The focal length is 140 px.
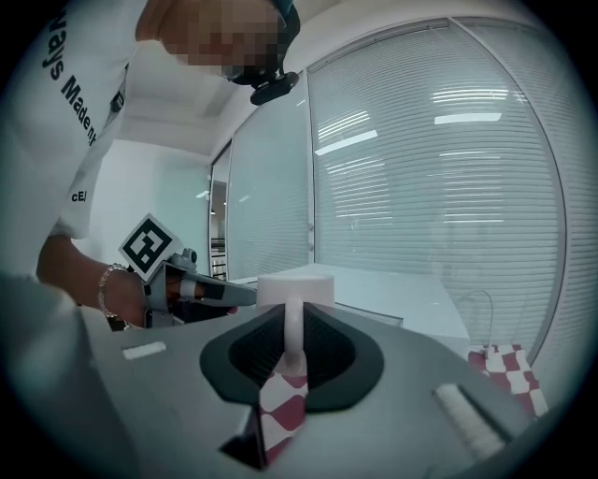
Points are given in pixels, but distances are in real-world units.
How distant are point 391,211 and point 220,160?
2.70 m

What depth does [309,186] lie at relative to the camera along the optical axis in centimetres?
71.8

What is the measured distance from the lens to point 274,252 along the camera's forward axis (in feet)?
3.12

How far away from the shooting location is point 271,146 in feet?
3.23

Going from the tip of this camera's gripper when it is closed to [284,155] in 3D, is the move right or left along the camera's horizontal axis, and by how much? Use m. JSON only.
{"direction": "left", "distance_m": 0.092}

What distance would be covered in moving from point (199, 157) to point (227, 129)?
0.88 meters

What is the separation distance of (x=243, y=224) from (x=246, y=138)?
3.172ft

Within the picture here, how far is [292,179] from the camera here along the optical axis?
2.690ft

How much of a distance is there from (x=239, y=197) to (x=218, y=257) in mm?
1724

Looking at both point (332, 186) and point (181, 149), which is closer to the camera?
point (332, 186)

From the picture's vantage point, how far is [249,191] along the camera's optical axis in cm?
119.5

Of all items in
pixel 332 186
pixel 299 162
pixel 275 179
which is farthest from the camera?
pixel 275 179

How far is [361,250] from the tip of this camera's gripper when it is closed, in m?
0.53

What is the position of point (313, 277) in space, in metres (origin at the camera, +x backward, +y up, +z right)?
(-0.116, -0.033, 0.012)

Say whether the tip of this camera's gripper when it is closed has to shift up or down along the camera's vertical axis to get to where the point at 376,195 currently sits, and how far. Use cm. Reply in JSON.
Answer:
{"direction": "up", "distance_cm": 22.1}

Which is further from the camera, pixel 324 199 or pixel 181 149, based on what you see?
pixel 181 149

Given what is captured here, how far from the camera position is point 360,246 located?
56.4 cm

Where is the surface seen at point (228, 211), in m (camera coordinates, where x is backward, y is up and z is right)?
(-1.571, 0.307, -0.846)

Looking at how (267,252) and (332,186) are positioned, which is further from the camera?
(267,252)

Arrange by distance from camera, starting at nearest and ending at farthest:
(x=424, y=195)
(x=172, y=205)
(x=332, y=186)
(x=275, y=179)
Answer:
1. (x=424, y=195)
2. (x=332, y=186)
3. (x=275, y=179)
4. (x=172, y=205)

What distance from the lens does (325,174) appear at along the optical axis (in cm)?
67.2

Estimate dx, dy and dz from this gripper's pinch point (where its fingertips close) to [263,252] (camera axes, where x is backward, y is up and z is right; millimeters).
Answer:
(-939, -58, -267)

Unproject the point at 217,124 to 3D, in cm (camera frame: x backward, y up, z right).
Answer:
(-225.8, 237.8, -172.9)

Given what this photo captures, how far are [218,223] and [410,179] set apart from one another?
2839mm

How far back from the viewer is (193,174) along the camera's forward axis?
2.12 meters

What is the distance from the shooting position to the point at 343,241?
61.5 cm

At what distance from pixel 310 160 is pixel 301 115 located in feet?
1.31
